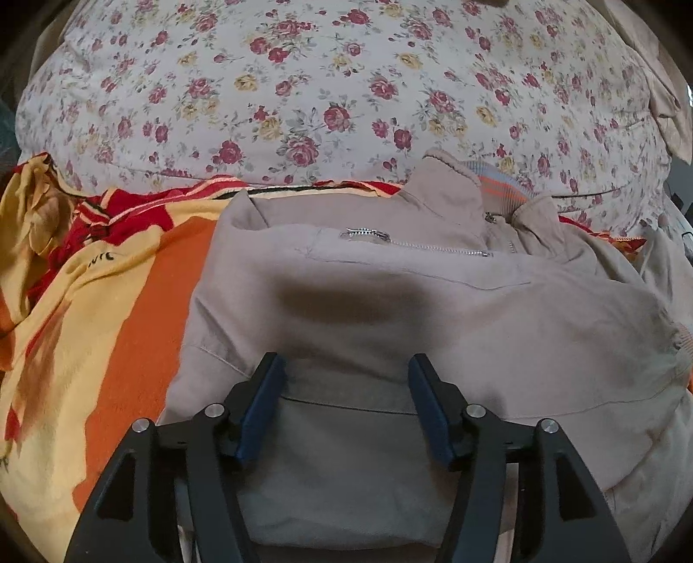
the surface at (360, 387) z-depth: 10.9 centimetres.
excess range of the surface at (387, 176) relative to the surface at (448, 341): 12.1 centimetres.
the surface at (247, 114) distance from lens: 20.6 centimetres.
camera-to-surface at (514, 198) distance: 21.7 centimetres.
point-to-point distance the surface at (360, 387)–the surface at (448, 341): 4.9 centimetres.
the surface at (470, 115) depth value: 21.7 centimetres.
